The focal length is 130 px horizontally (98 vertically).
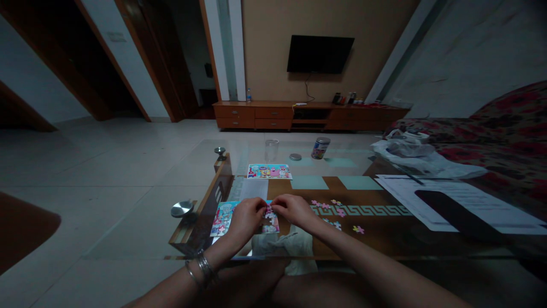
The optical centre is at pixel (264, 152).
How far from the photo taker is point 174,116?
207.4cm

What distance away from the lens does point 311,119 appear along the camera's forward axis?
1.717m

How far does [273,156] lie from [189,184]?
0.771 metres

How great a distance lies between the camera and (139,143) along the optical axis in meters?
1.439

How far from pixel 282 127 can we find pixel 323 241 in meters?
1.698

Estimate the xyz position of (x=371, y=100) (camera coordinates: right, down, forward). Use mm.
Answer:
(1474, -944, 1840)

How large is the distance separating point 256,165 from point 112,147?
1727 mm

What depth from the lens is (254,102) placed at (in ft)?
5.979

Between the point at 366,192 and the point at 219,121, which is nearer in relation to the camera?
the point at 366,192

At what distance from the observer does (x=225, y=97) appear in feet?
5.788

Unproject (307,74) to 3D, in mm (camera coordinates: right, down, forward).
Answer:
(530, -1293, 1668)

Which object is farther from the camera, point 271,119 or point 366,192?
point 271,119

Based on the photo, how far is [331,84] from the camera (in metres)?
1.756

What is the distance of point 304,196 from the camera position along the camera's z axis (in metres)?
0.722

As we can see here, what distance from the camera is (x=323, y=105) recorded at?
1721 mm

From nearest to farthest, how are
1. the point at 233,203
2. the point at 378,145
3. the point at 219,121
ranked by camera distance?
the point at 233,203 < the point at 378,145 < the point at 219,121

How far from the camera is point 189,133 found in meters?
1.756

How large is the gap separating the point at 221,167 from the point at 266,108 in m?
1.253

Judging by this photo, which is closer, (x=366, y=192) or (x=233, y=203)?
(x=233, y=203)

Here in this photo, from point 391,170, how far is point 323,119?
4.530 feet

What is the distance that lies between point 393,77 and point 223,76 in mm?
2063

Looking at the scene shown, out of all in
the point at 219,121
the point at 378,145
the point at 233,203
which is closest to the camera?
the point at 233,203

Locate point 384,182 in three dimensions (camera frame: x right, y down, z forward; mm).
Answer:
(414, 139, 461)
